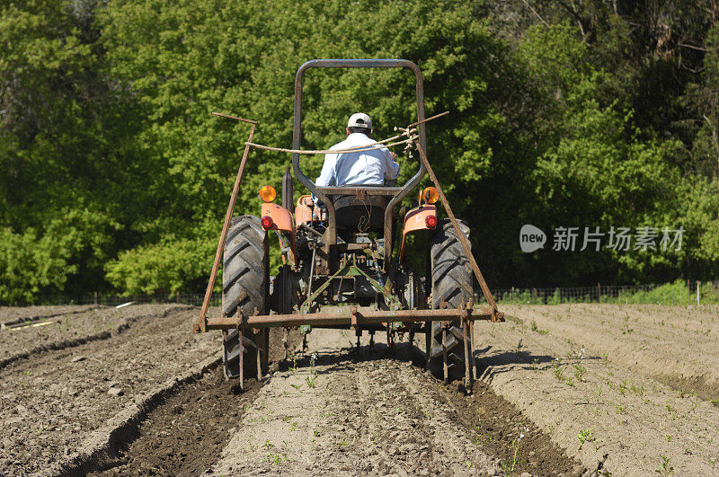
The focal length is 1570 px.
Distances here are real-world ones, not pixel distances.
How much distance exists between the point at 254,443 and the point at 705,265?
146 ft

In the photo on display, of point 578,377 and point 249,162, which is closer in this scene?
point 578,377

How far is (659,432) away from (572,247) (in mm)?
43093

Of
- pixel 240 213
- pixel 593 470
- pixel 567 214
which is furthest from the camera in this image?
pixel 567 214

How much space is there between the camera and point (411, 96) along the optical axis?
1667 inches

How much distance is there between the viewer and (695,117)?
5497cm

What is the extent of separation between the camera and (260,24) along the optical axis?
49687mm

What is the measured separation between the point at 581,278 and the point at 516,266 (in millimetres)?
2334

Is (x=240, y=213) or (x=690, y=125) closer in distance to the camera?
(x=240, y=213)

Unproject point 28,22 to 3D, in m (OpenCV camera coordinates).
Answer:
(-9.82, -6.42, 46.41)

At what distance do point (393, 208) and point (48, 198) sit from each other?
35.2 meters

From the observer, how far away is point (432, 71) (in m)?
42.5

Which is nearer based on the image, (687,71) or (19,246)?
(19,246)

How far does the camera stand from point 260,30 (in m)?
49.9

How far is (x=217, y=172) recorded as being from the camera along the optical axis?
46281 mm

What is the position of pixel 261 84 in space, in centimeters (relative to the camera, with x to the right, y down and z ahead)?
(-282, -441, 4494)

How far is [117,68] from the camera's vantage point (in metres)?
49.8

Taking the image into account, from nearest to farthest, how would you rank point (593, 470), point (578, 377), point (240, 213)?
point (593, 470) < point (578, 377) < point (240, 213)

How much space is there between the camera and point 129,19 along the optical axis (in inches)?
1981

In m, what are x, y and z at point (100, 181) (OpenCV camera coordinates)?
(-8.20, -1.82, 49.53)

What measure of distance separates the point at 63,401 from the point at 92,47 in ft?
138

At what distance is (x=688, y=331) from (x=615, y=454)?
15484 millimetres

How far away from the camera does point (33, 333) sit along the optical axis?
24.1 meters
